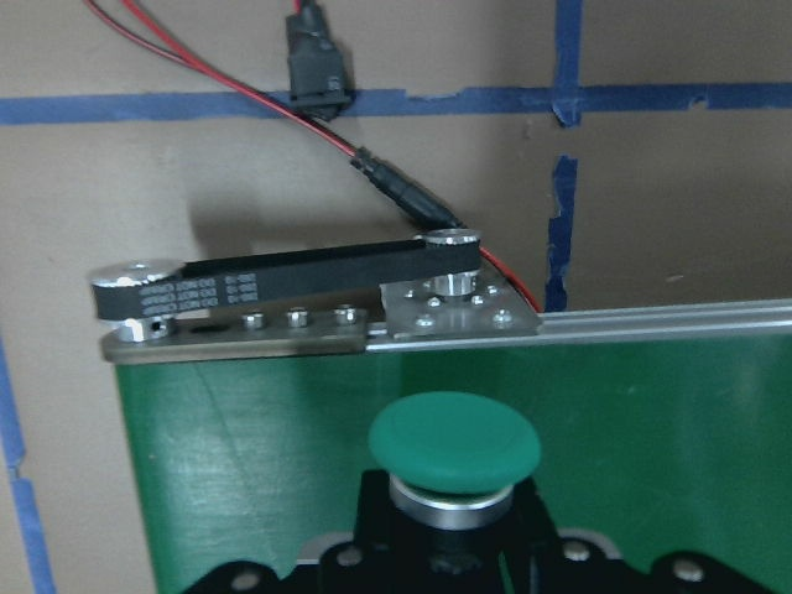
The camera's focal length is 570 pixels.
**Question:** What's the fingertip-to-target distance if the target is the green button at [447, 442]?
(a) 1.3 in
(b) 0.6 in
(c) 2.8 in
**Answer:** a

